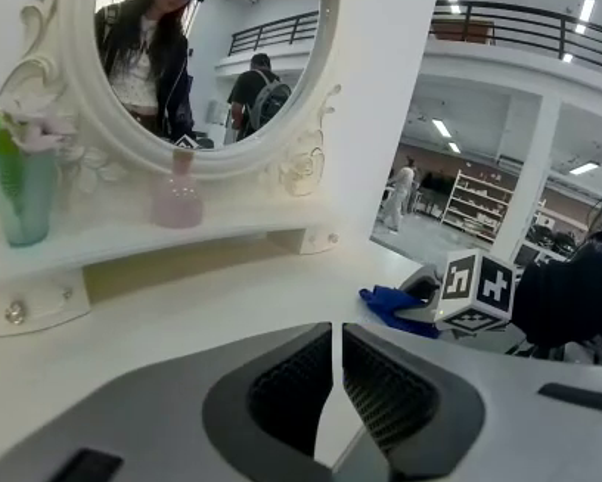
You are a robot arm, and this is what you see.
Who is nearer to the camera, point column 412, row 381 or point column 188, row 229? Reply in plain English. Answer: The nearer one is point column 412, row 381.
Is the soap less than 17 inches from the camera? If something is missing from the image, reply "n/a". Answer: n/a
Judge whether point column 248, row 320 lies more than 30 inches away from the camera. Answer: nope
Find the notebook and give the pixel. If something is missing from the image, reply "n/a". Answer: n/a
